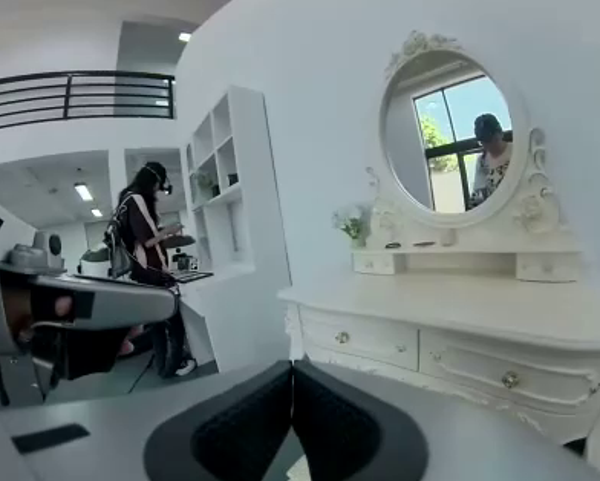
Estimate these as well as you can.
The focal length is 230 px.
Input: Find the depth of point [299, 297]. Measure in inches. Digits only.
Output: 28.4
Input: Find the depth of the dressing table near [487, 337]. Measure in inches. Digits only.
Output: 13.4
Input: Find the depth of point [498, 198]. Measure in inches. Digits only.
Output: 23.3
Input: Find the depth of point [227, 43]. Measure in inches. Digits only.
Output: 64.3
